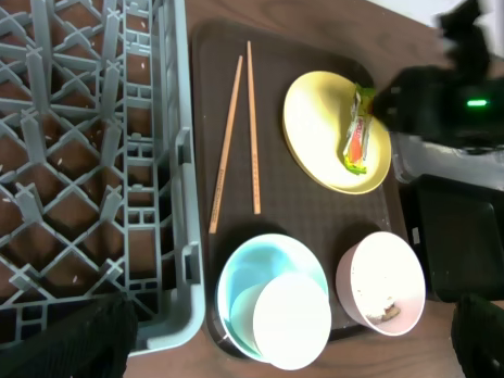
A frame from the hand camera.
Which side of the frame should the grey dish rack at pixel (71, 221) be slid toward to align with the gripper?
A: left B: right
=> B
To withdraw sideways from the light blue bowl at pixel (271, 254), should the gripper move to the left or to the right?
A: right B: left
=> A
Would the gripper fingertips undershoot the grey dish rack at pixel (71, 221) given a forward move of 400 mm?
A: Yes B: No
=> B
